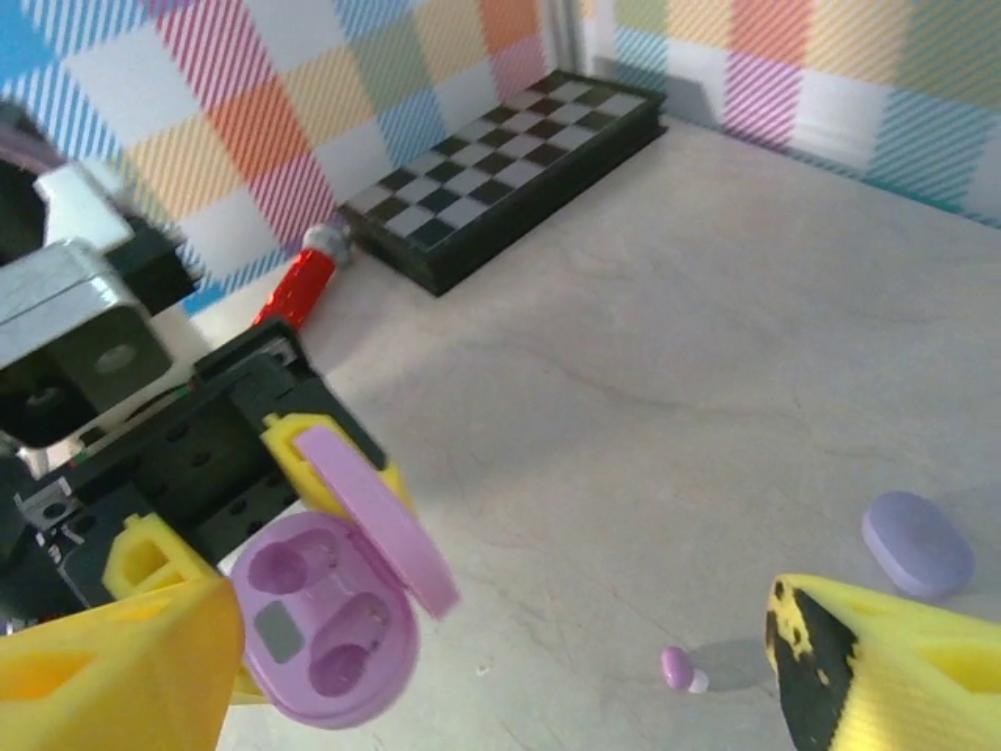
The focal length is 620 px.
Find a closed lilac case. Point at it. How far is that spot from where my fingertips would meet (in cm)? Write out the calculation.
Where the fingertips would meet: pixel (502, 609), depth ≈ 9.3 cm
Closed lilac case: pixel (918, 543), depth ≈ 33.4 cm
Forward = object depth - fingertip depth = 33.4 - 9.3 = 24.1 cm
Right of the fingertips ≈ 23.2 cm
Down from the fingertips ≈ 5.6 cm
Total distance = sqrt(forward^2 + right^2 + down^2) = sqrt(24.1^2 + 23.2^2 + 5.6^2) = 33.9 cm
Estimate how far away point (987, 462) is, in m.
0.381
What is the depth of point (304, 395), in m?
0.194
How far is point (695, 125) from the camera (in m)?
0.712
